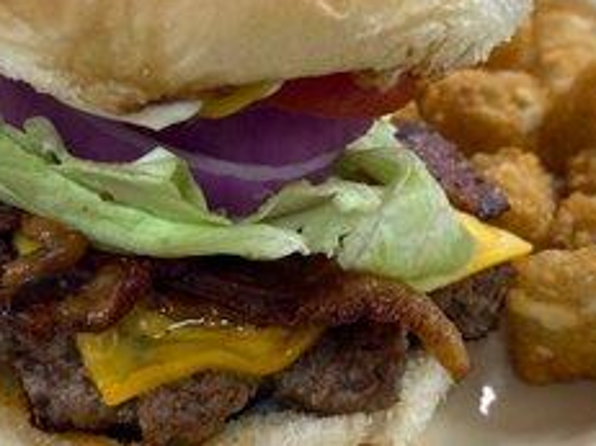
What's the camera's distance to the beef patty at pixel (192, 400)?
0.301 m
